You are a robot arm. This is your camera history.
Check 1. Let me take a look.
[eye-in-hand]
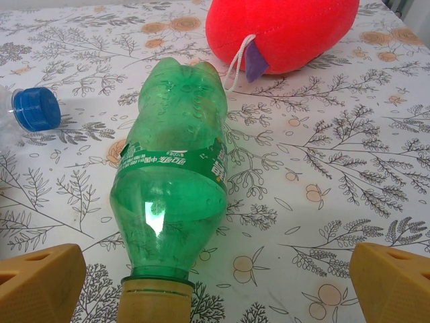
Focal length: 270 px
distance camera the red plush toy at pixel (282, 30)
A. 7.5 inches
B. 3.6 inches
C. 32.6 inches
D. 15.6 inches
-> A
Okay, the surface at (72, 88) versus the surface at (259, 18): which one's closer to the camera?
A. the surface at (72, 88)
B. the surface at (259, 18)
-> B
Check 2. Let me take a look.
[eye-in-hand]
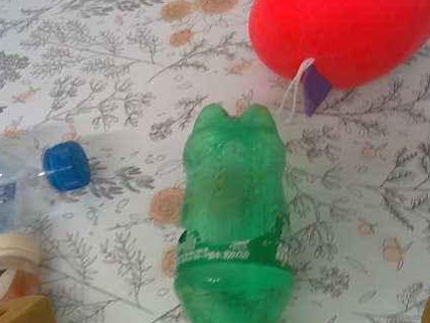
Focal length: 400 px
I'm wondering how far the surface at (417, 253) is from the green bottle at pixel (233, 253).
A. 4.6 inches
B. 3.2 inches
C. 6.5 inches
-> A
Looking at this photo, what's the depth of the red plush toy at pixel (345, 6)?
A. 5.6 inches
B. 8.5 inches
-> B
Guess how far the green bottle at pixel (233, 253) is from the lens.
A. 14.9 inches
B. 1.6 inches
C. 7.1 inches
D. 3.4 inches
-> C
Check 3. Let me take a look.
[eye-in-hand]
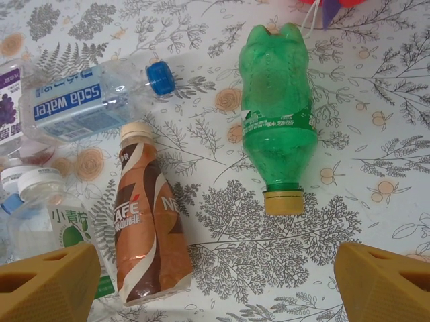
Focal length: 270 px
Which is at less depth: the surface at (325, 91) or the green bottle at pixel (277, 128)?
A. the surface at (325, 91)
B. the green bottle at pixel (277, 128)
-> B
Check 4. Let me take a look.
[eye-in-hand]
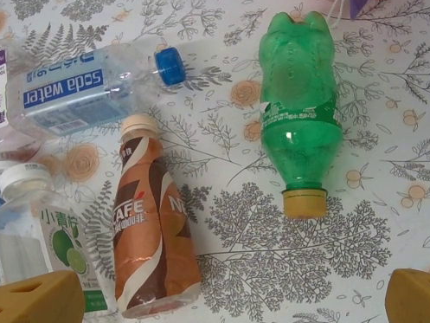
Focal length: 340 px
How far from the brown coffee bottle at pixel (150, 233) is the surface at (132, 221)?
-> 0.6 inches
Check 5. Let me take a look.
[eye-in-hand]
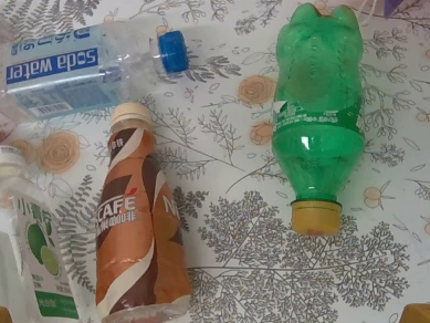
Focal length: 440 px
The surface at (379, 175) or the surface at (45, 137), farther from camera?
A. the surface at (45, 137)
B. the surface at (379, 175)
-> A
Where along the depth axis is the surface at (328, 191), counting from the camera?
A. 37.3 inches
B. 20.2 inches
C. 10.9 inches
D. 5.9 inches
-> C
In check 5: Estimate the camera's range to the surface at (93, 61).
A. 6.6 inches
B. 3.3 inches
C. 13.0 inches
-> C
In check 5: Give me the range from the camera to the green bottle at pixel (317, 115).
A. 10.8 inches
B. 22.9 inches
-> A
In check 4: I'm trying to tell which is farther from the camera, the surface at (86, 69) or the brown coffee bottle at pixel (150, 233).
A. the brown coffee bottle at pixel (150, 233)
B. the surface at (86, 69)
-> B
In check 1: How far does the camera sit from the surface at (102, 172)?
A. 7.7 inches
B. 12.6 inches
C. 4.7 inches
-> A
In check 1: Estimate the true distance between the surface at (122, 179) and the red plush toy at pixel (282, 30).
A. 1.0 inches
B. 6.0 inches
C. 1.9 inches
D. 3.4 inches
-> B
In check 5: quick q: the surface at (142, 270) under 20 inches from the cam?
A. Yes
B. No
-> A
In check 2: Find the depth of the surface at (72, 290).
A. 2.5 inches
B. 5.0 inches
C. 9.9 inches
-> C
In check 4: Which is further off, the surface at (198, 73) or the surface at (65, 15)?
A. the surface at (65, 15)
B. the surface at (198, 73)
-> A
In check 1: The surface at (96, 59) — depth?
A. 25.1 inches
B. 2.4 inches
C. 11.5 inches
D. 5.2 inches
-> C
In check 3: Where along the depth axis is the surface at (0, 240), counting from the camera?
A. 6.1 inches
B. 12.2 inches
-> B
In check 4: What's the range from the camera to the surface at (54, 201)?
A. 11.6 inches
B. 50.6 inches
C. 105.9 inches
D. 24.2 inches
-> A
